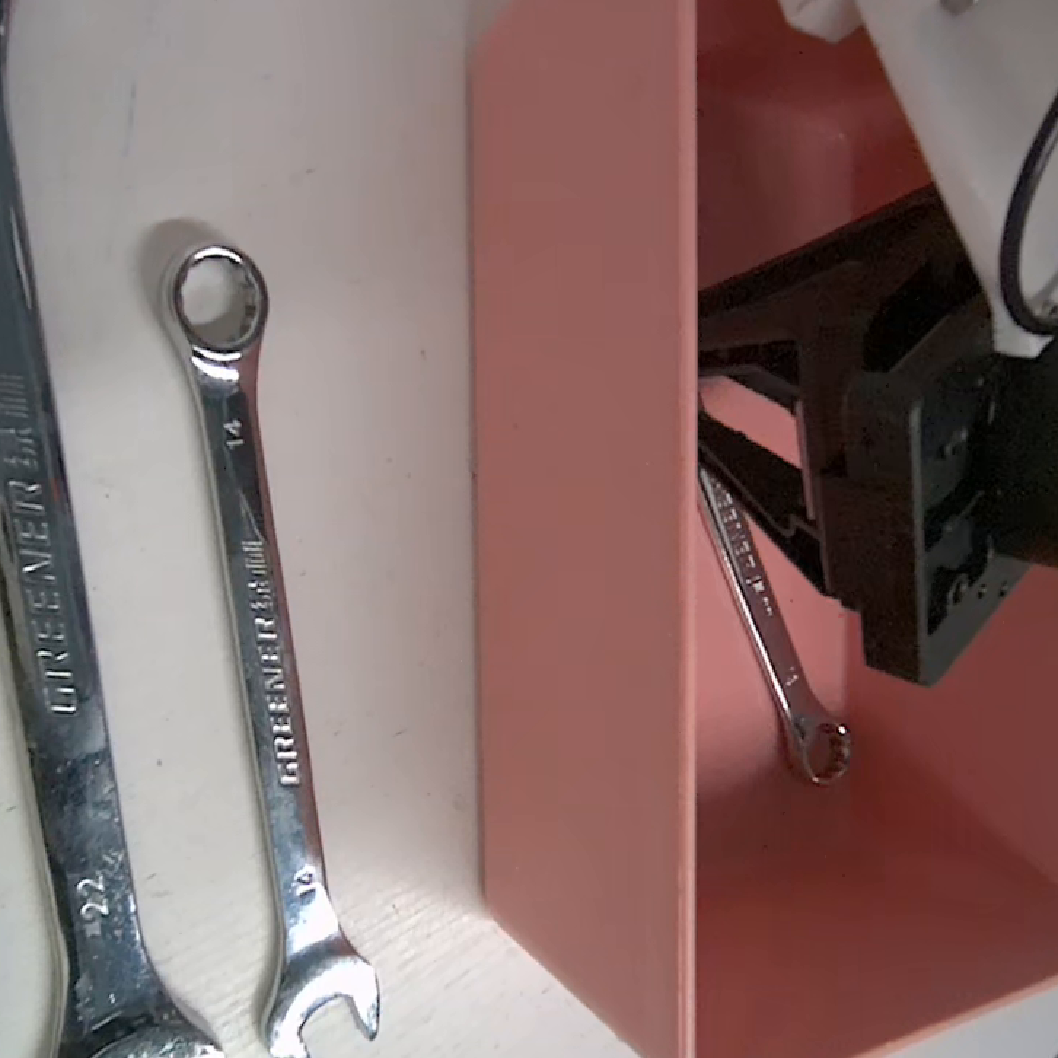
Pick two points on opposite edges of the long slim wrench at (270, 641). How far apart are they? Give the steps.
Real span ≈ 16.1 cm
Endpoints: (216, 245), (320, 1005)
Apparent span = sqrt((320 - 216)^2 + (1005 - 245)^2) = 767 px
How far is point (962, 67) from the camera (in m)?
0.15
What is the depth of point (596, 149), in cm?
18.6
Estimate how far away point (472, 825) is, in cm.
25.2
